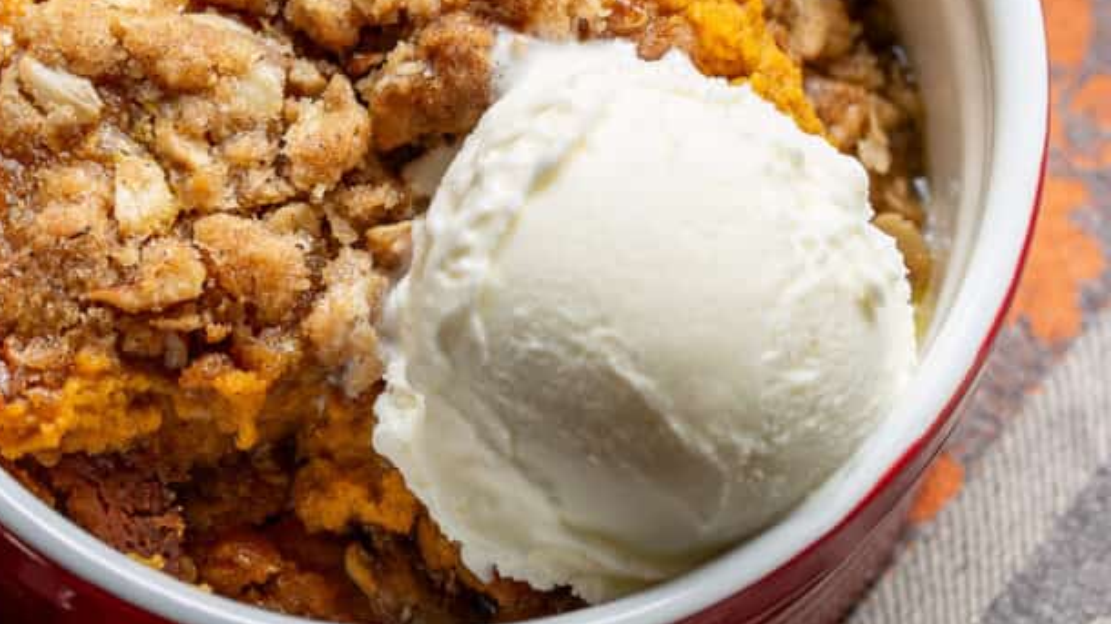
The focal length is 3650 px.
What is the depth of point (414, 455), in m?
0.29
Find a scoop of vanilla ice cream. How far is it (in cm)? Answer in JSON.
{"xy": [632, 319], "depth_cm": 28.6}
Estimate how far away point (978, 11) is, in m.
0.31
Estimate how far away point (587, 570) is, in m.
0.29
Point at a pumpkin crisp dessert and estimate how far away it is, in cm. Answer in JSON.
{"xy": [297, 106], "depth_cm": 31.0}
